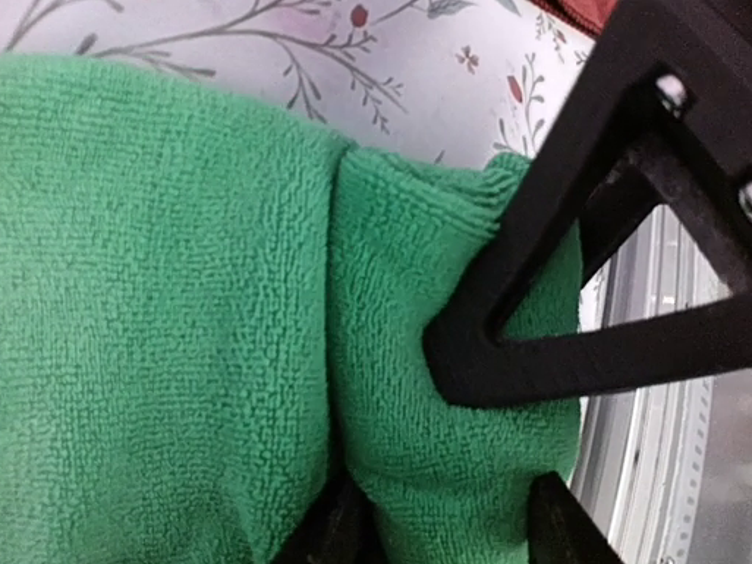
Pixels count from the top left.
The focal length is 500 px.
fingertip line-up move for the green towel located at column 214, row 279 = Left: 1.4 in; up: 2.0 in
